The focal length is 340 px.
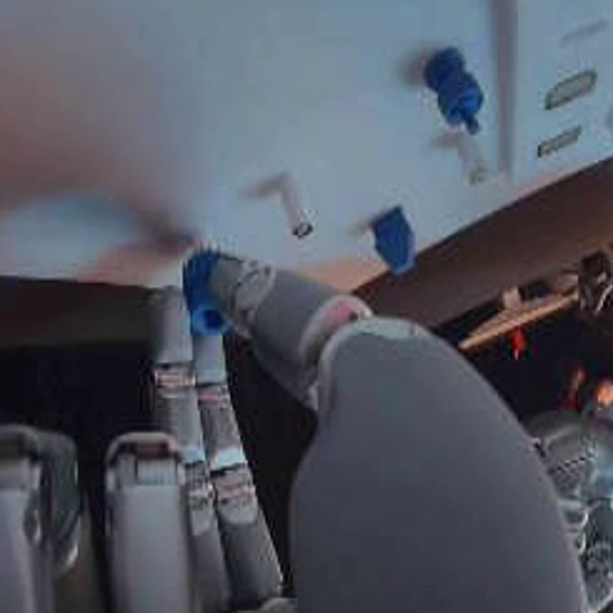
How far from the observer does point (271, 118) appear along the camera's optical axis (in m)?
0.104

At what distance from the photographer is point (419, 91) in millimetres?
111

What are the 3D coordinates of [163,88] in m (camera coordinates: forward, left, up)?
(0.080, 0.036, 0.047)

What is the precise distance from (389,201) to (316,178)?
5.2 centimetres

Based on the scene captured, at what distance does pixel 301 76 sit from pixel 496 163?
0.122 metres

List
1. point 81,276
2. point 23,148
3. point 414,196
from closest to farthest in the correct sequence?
1. point 23,148
2. point 81,276
3. point 414,196

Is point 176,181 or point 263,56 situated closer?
point 263,56

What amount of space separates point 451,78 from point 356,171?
0.054m

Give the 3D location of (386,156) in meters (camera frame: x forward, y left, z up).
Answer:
(0.140, -0.033, 0.052)

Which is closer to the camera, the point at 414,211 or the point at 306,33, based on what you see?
the point at 306,33

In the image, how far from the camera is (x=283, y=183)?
13.3 cm

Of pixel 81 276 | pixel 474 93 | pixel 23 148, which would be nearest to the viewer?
pixel 23 148

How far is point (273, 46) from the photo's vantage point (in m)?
0.082

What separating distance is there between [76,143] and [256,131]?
0.054 m

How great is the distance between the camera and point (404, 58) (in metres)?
0.097

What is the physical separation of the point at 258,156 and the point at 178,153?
28 millimetres

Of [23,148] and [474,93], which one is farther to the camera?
[474,93]

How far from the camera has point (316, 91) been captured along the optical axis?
10.0cm

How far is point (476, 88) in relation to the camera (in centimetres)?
9.6

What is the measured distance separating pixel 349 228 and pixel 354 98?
84 mm

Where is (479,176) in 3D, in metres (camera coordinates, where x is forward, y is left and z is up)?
(0.133, -0.072, 0.047)

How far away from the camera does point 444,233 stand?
23.7cm

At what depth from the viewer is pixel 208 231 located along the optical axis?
14.3 centimetres
